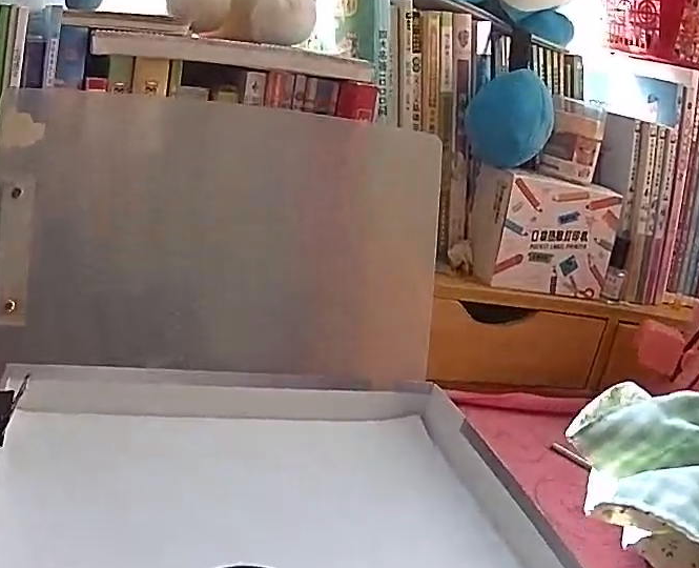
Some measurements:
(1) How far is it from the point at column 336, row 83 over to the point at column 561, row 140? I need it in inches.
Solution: roughly 8.1 inches
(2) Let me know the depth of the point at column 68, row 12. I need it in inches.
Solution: roughly 19.6 inches
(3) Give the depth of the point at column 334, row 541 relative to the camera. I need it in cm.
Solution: roughly 41.4 centimeters
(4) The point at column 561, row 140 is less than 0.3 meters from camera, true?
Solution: no
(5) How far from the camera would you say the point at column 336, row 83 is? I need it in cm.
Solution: roughly 57.7 centimeters
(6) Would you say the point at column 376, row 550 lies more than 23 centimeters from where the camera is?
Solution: yes
